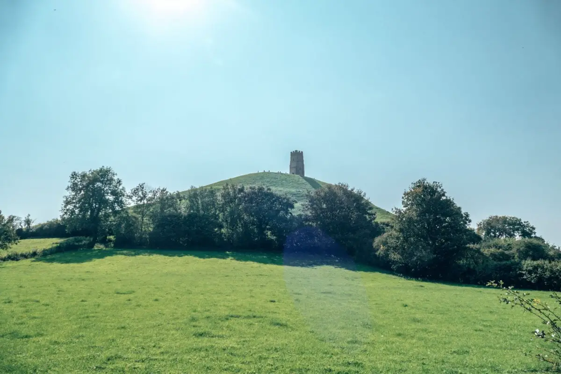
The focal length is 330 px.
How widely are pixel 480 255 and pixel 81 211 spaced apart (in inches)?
2430

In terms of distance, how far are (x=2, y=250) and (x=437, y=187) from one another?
203 ft

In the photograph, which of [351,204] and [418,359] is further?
[351,204]

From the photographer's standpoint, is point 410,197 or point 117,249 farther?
point 117,249

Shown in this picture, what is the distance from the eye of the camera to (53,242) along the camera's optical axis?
55.6 meters

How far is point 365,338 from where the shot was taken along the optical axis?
48.8 ft

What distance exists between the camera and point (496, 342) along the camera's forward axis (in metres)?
14.7

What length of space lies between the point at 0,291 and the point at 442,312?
3080 centimetres

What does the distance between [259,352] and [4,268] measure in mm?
40211

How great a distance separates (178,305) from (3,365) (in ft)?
31.1

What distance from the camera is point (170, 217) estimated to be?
5700 cm

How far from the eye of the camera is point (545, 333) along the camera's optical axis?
22.0 ft

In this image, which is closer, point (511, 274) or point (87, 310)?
point (87, 310)

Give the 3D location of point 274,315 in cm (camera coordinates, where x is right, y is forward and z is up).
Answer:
(-33, 1827, -719)

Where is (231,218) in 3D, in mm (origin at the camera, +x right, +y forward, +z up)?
(-9053, 60594, -5761)

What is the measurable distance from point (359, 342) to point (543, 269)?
2900cm

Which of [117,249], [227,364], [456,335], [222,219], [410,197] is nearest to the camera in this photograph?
[227,364]

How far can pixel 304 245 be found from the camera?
2232 inches

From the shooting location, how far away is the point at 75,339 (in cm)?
1388

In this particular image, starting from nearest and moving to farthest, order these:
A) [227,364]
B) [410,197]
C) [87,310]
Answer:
[227,364] → [87,310] → [410,197]

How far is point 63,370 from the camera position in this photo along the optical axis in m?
11.1

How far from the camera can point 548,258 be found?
37.2 m

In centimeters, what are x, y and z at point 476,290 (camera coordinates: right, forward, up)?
(1815, 3033, -960)
